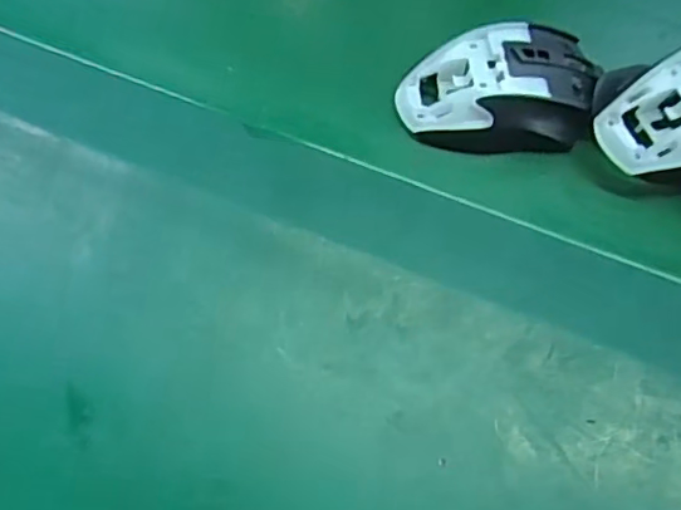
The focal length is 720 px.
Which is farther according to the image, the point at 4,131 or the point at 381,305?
the point at 4,131

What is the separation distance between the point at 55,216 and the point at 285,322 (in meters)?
0.139

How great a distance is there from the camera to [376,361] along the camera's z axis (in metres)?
0.347

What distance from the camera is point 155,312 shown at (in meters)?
0.357

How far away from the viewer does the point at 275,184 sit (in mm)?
383

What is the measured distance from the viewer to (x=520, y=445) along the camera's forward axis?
1.081 ft

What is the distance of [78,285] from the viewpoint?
1.200ft

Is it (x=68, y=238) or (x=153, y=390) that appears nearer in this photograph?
(x=153, y=390)

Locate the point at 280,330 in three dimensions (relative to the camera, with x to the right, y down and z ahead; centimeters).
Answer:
(-2.9, 3.7, 35.2)

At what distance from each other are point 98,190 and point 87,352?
0.091m

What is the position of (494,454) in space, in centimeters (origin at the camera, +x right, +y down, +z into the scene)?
(7.1, 9.1, 32.8)

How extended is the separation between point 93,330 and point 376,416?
0.146m

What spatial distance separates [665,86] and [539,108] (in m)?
0.063

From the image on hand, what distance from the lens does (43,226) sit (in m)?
0.379

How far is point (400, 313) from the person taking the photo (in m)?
0.355

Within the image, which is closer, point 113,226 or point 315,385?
point 315,385

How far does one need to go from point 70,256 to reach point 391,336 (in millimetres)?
171

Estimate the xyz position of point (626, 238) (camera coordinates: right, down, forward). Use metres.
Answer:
(0.155, -0.009, 0.388)

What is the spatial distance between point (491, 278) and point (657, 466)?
0.113m

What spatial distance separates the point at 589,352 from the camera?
343 millimetres

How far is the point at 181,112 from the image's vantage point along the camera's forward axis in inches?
16.21
